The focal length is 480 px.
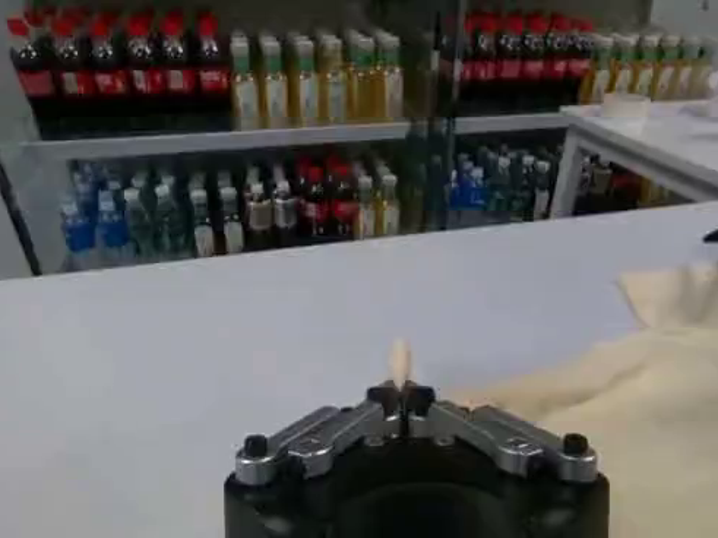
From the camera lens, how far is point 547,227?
0.57m

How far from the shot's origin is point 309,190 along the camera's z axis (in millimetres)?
1274

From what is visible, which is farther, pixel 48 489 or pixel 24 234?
pixel 24 234

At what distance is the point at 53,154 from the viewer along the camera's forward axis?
108.2 cm

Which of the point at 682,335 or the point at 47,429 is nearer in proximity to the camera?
the point at 47,429

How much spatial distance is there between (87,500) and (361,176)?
1146 millimetres

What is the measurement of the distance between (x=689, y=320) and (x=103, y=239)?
120.0 cm

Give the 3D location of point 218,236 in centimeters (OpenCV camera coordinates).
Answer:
(-37.0, -8.7, 128.8)

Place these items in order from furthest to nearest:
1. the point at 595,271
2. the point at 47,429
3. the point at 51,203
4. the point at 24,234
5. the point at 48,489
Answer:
the point at 51,203 → the point at 24,234 → the point at 595,271 → the point at 47,429 → the point at 48,489

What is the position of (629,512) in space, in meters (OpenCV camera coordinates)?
(0.150, 0.135, 0.259)

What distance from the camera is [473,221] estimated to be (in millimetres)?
1430

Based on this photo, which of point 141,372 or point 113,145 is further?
point 113,145

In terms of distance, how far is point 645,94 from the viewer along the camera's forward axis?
1390 mm

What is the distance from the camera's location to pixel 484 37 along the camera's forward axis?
4.030 ft

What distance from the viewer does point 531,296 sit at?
44.5cm

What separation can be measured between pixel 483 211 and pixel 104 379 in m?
1.24

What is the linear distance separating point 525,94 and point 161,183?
1002 millimetres

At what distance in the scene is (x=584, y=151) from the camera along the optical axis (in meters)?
1.16

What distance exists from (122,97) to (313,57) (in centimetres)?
44.4

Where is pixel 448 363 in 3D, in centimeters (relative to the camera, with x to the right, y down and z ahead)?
(6.8, 7.2, 36.4)

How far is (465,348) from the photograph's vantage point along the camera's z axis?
0.38 metres

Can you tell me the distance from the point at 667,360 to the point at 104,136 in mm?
1139

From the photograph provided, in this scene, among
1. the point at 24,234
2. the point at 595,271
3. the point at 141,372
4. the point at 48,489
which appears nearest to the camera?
the point at 48,489
